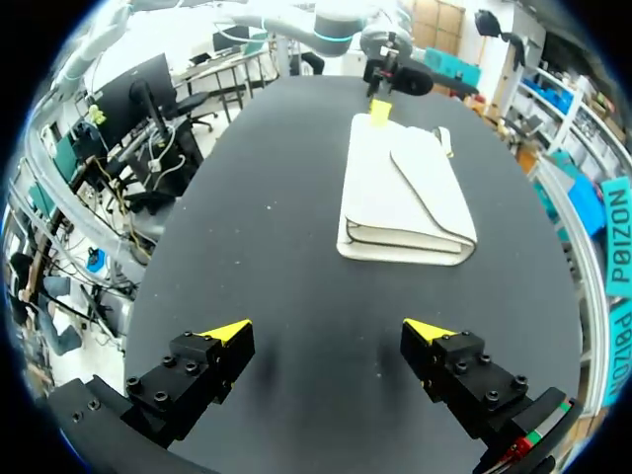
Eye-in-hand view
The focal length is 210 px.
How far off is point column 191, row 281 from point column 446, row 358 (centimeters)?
~22.3 cm
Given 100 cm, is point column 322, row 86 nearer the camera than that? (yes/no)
Yes
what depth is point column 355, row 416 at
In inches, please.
~5.0 in
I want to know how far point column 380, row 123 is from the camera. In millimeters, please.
~239 mm
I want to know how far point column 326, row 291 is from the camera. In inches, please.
~7.2 in
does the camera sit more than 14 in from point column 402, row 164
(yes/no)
No
